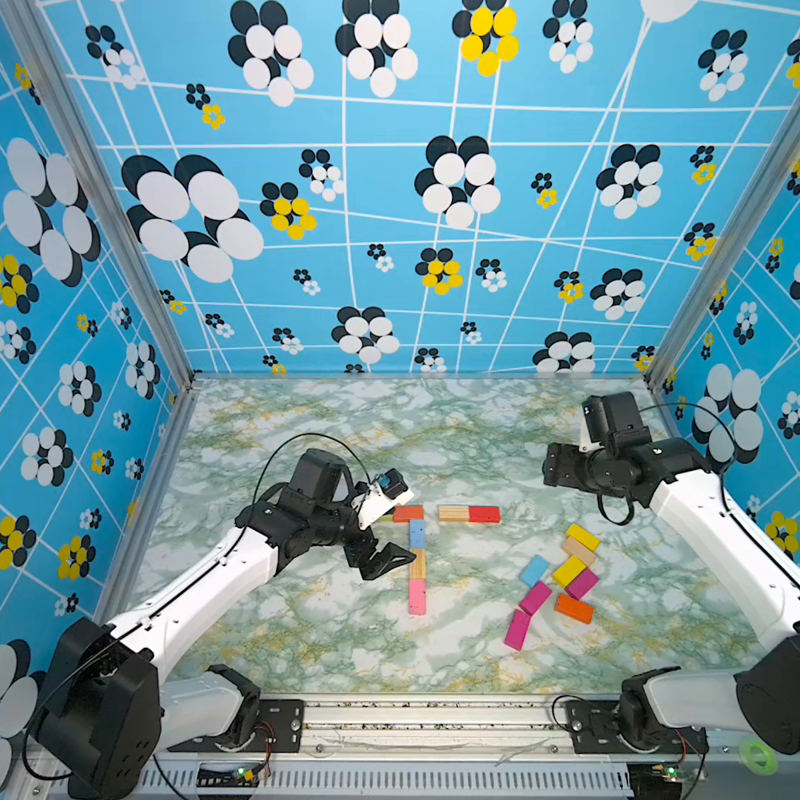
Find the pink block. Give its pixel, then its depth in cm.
(417, 589), 88.5 cm
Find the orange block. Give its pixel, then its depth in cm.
(564, 603), 87.9 cm
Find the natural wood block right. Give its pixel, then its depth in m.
(582, 553), 0.920 m
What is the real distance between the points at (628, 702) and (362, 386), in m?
0.820
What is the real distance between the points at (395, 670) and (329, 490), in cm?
36.1
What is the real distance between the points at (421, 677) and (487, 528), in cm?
30.0
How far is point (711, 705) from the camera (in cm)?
53.9
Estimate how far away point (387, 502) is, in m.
0.690
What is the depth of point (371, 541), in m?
0.685
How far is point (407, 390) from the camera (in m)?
1.208
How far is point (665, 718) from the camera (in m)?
0.620
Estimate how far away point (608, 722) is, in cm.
74.7
